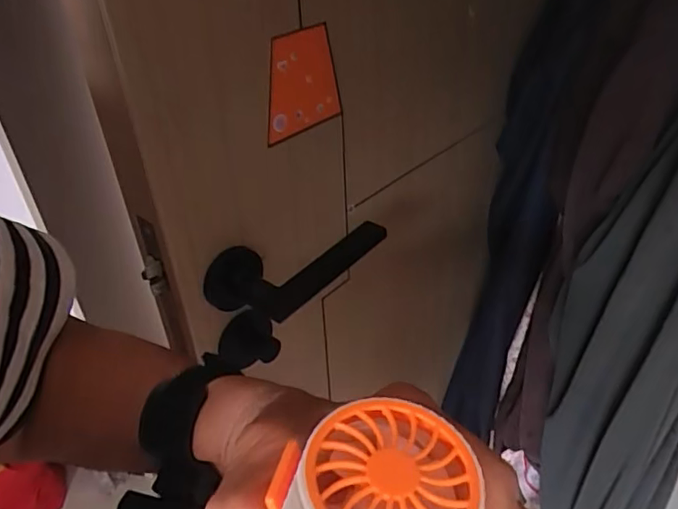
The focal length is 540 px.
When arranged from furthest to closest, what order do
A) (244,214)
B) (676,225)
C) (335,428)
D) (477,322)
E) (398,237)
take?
(477,322)
(398,237)
(244,214)
(676,225)
(335,428)

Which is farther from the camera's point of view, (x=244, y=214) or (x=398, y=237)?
(x=398, y=237)

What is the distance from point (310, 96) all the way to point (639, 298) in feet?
0.917

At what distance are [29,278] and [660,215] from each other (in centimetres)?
36.7

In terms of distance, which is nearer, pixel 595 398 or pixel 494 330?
pixel 595 398

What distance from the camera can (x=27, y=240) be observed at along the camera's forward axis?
0.287 metres

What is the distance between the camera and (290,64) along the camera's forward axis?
393 mm

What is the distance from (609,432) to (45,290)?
0.425m

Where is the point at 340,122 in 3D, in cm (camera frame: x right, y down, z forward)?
(0.1, -11.2, 46.2)

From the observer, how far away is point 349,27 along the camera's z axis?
61.9 cm

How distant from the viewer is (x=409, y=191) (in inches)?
23.46

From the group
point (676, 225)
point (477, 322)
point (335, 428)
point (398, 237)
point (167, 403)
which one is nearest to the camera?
point (335, 428)

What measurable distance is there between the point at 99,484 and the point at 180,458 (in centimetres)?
129.4

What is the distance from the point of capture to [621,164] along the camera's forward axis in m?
0.407

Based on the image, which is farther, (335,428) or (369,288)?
(369,288)

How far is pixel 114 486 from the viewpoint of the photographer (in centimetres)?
136.3

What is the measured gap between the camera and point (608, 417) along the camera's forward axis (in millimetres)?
436

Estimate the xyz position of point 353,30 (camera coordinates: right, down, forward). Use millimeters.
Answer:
(17, -259, 625)

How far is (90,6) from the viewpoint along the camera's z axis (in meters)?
0.284

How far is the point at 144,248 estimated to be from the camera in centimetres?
39.6

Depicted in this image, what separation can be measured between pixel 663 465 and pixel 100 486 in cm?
133.2

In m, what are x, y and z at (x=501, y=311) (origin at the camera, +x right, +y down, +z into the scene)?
(0.206, 0.072, 0.684)

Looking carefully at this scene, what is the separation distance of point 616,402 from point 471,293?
0.339 meters
